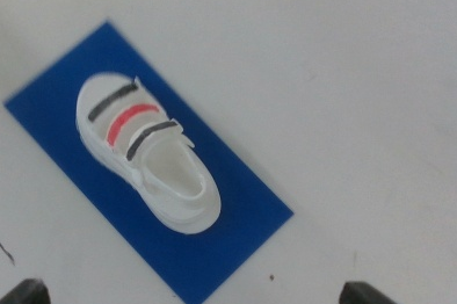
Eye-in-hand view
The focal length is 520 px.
The sandal: how wide?
52 mm
How long is the mat at its longest point?
195 mm
For a two-finger grasp, how wide is the mat?
99 mm
